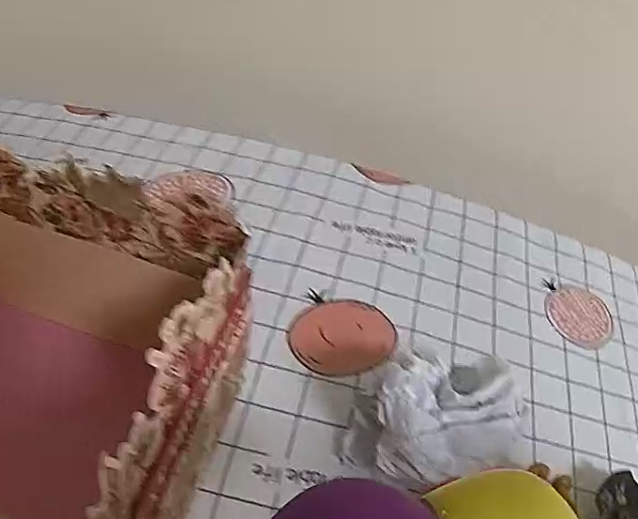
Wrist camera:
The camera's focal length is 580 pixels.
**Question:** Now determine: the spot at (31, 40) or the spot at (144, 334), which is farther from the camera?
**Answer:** The spot at (31, 40).

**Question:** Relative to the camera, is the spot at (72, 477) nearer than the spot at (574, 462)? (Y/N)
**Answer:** Y.

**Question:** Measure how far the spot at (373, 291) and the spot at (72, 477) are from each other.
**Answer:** 23.6 cm.

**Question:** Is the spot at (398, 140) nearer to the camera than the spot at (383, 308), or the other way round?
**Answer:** The spot at (383, 308).

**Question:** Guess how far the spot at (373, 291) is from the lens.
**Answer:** 40.9 cm.

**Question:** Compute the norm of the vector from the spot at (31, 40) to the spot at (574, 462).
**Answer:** 64.7 cm.

